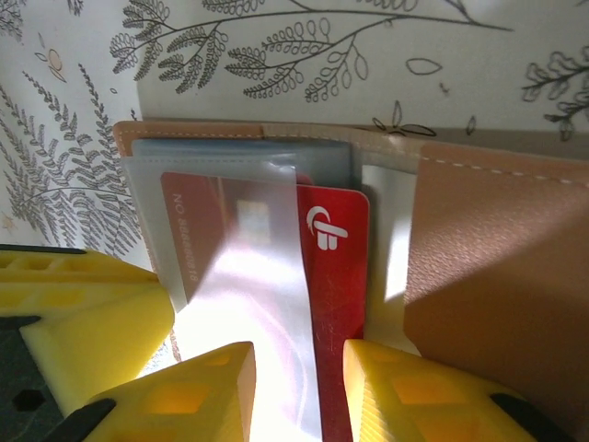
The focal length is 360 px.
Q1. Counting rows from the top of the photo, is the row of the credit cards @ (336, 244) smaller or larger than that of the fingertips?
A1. The row number is smaller for the credit cards @ (336, 244).

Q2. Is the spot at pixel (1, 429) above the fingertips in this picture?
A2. No.

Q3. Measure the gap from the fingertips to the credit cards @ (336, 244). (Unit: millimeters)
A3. The credit cards @ (336, 244) is 35 mm away.

